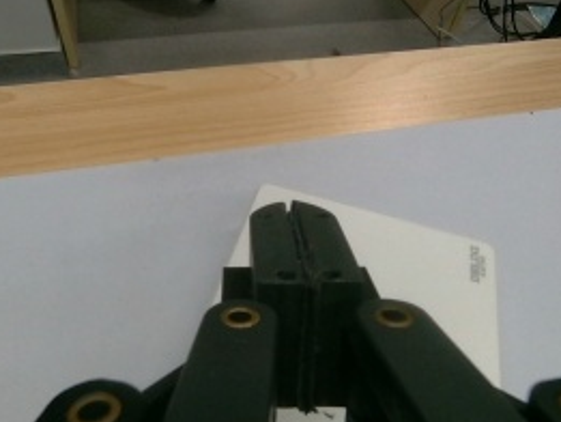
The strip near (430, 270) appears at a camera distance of 15.7 centimeters.
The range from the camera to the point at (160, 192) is 19.7 centimeters.
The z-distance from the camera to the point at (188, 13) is 154.5 centimeters.
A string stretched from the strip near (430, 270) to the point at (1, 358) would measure 14.4 centimeters.
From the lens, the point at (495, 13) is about 161.2 centimeters away.
